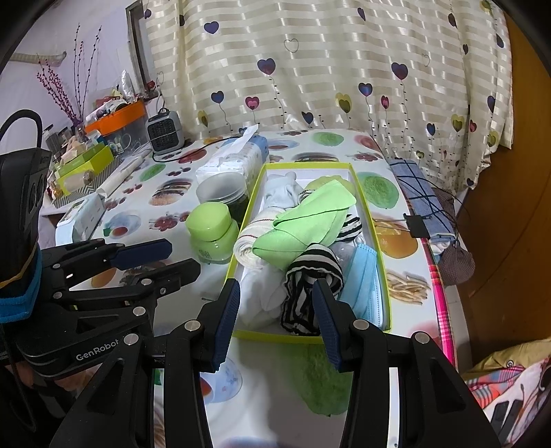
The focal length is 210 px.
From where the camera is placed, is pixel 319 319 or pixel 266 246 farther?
pixel 266 246

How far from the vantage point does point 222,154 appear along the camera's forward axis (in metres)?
0.297

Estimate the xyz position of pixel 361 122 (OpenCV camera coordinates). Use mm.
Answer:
(298, -373, 612)

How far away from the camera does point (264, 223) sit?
8.48 inches

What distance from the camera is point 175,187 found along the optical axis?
1.340 ft

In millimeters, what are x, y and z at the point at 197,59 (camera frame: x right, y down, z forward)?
(-260, -583, 509)

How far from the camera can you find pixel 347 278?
175mm

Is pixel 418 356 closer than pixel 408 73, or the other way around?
pixel 418 356

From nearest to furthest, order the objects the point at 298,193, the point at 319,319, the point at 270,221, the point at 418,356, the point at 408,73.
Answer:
the point at 418,356 → the point at 319,319 → the point at 270,221 → the point at 298,193 → the point at 408,73

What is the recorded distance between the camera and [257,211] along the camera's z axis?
0.302 m

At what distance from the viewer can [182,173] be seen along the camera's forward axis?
457 mm

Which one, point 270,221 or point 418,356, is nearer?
point 418,356

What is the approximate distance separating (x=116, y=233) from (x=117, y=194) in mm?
190

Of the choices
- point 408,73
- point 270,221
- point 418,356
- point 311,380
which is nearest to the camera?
point 418,356

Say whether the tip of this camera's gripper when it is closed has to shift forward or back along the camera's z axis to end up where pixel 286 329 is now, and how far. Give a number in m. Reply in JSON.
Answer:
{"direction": "forward", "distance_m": 0.050}

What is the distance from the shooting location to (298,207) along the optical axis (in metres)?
0.179

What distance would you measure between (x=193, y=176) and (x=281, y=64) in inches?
18.91

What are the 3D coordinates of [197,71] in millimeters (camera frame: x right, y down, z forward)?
(-265, -550, 543)

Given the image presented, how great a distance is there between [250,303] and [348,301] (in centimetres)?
8.1

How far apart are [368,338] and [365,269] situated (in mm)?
123

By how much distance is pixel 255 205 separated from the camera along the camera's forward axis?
0.297 m

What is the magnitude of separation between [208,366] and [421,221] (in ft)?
1.056

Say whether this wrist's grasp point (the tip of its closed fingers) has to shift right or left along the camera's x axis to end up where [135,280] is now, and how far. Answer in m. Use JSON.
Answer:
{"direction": "left", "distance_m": 0.087}

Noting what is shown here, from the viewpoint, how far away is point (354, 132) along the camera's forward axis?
51.3 centimetres

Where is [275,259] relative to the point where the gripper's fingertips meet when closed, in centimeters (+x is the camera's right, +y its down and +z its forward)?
(0.0, -1.6, 2.7)

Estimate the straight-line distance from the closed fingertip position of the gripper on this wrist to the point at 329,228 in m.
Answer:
0.079

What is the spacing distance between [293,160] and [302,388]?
1.324 feet
